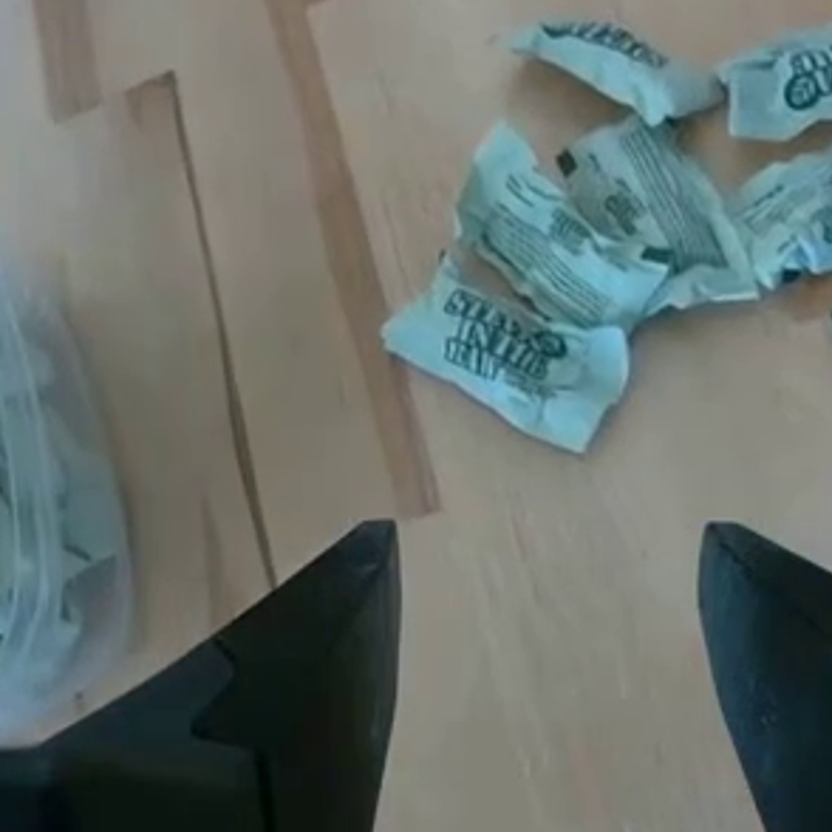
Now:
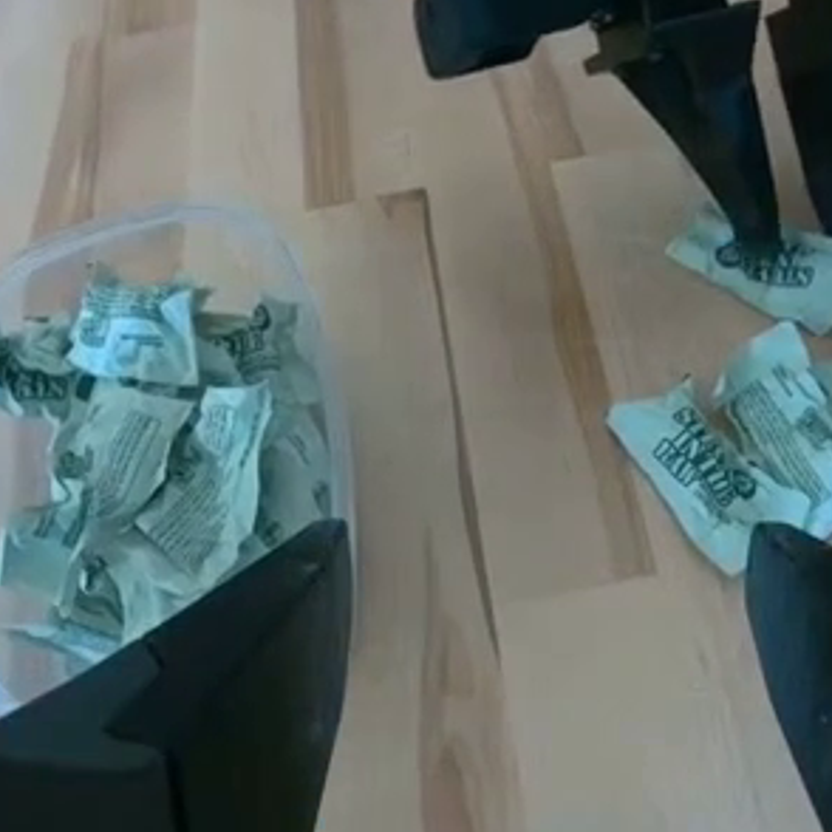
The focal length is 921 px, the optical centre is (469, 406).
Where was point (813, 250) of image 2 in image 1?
[598, 61]
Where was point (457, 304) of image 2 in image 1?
[215, 214]
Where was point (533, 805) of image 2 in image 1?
hidden
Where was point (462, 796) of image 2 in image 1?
hidden
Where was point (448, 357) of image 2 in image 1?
[211, 283]
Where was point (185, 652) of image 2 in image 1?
on the gripper
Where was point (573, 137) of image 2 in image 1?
out of view
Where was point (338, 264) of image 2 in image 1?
[88, 188]
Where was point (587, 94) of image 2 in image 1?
out of view
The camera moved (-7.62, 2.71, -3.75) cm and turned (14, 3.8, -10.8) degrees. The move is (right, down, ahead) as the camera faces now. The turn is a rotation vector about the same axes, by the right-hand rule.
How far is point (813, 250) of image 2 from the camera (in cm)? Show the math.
Match in image 1: (598, 61)
Lens distortion: small
Without the rotation = (598, 61) rotated by (-14, -3.8, 10.8) degrees = (569, 323)
Disparity in x = 569 - 813 = -244 px
Pixels from centre = 569 - 469 = 100 px
Depth = (focal length · move right - pixels from centre · move ahead) / disparity = (921 · (-7.62) - 100 · (-3.75)) / (-244) = (-7018.02 - (-375)) / (-244) = -6643.02 / (-244) = 27.2 cm
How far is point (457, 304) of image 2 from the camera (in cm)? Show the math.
Match in image 1: (215, 214)
Lens distortion: small
Without the rotation = (215, 214) rotated by (-14, -3.8, 10.8) degrees = (175, 390)
Disparity in x = 175 - 457 = -282 px
Pixels from centre = 175 - 469 = -294 px
Depth = (focal length · move right - pixels from centre · move ahead) / disparity = (921 · (-7.62) - (-294) · (-3.75)) / (-282) = (-7018.02 - 1102.5) / (-282) = -8120.52 / (-282) = 28.8 cm
